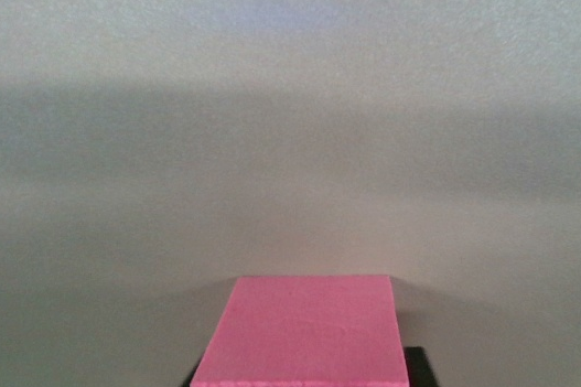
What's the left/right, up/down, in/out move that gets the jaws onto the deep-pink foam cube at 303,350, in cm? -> 0.2 cm left; 2.2 cm up; 3.6 cm back.
